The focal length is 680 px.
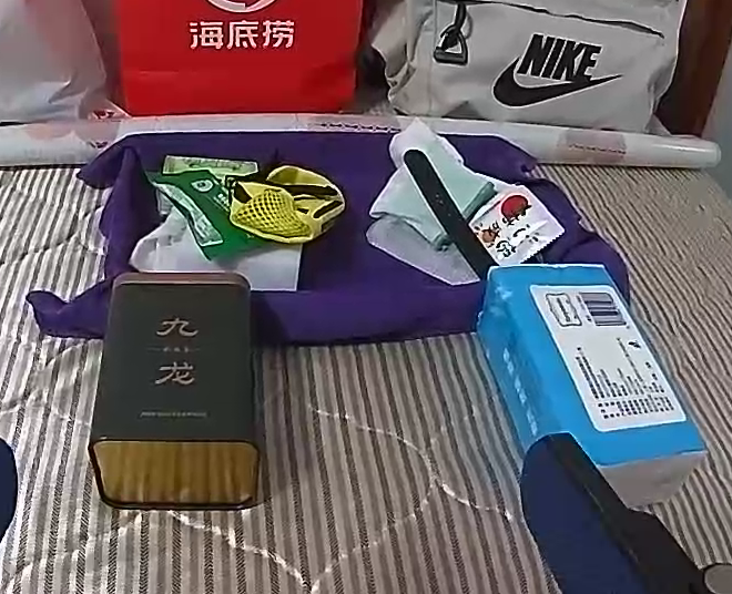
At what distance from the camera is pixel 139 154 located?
0.519 meters

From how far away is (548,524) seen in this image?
109 mm

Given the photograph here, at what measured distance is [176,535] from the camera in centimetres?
32.2

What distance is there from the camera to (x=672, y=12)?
2.173 ft

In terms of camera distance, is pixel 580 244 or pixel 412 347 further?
pixel 580 244

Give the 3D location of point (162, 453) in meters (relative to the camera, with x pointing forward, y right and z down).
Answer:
(0.298, -0.092, 0.073)

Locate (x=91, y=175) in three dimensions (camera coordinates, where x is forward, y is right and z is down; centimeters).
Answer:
(51.7, -22.3, -9.8)

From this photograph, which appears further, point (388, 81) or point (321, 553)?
point (388, 81)

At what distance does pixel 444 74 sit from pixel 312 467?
414 mm

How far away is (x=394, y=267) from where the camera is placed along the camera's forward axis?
0.495 m

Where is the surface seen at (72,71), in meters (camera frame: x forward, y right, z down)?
(0.543, -0.259, -0.201)

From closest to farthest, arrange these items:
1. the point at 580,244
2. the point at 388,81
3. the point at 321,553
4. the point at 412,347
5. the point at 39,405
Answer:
1. the point at 321,553
2. the point at 39,405
3. the point at 412,347
4. the point at 580,244
5. the point at 388,81

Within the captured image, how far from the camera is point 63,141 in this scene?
0.525m

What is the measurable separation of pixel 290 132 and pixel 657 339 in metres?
0.343

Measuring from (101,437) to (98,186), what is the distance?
307mm

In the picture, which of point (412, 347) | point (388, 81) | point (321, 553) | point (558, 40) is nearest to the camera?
point (321, 553)

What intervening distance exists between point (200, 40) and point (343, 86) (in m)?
0.147

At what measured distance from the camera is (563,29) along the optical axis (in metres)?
0.621

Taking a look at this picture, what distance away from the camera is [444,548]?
0.340m

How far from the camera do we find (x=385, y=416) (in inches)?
15.87

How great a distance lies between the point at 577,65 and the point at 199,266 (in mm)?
435

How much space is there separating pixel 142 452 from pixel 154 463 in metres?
0.010

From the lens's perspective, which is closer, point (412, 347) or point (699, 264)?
point (412, 347)
